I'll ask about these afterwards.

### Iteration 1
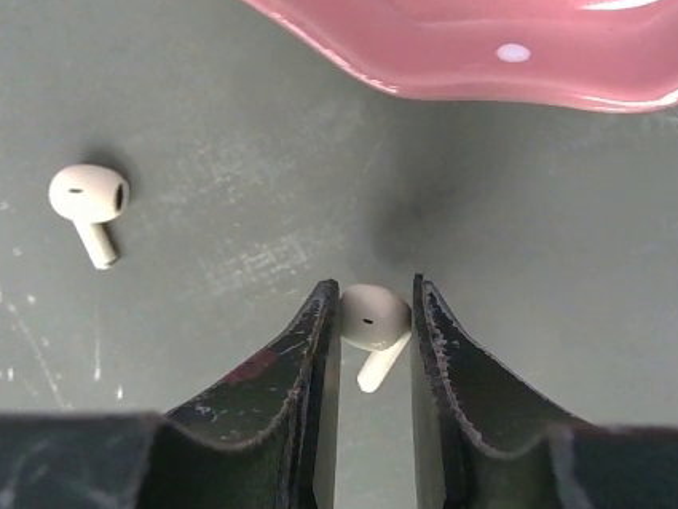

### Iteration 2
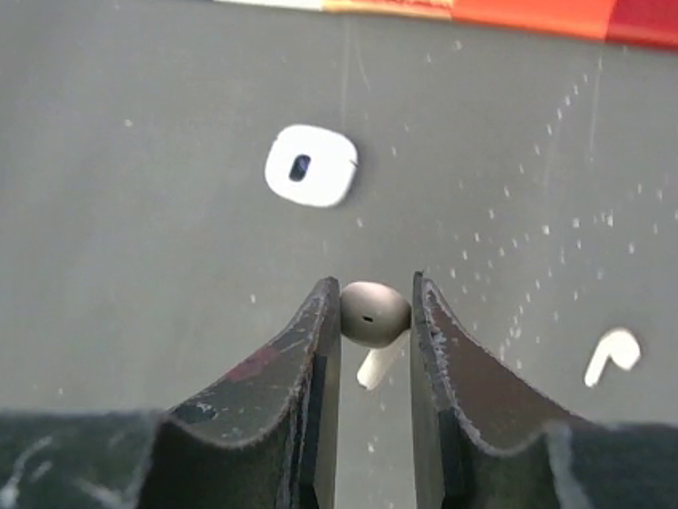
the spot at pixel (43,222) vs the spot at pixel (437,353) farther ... spot at pixel (43,222)
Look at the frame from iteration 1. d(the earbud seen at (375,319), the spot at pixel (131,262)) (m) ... 0.087
